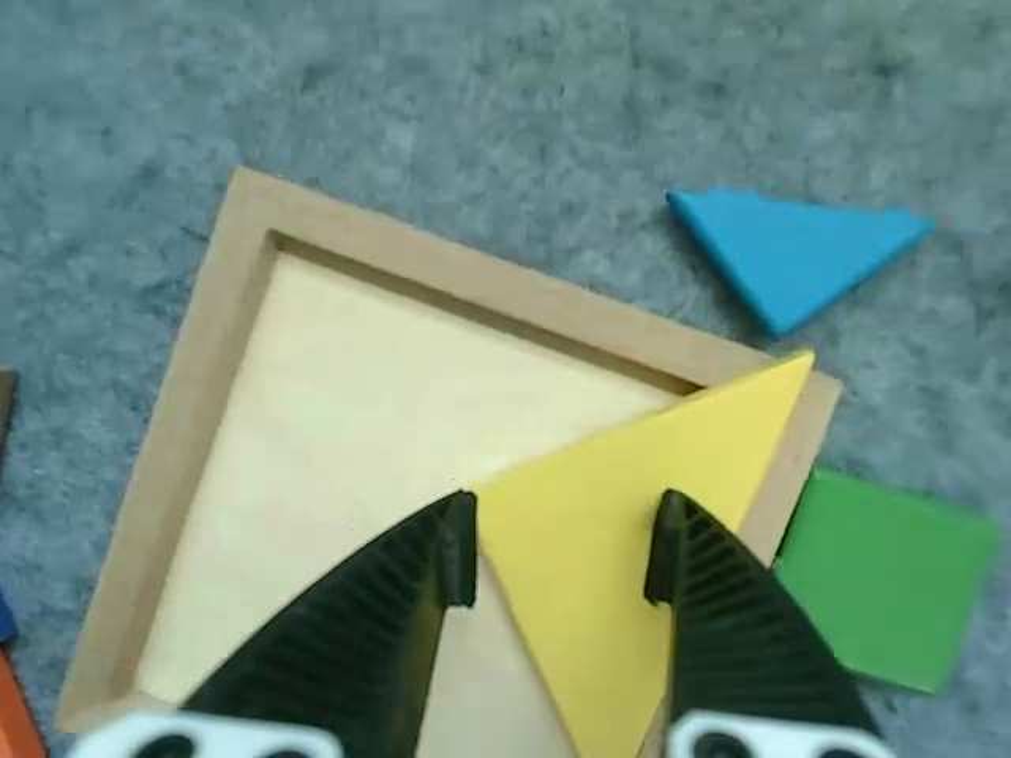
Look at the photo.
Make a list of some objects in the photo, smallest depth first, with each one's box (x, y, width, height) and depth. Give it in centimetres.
1. blue triangle block: [667, 190, 267, 145], 12.6 cm
2. green square block: [776, 469, 222, 224], 12.7 cm
3. wooden tray: [58, 169, 782, 589], 14.0 cm

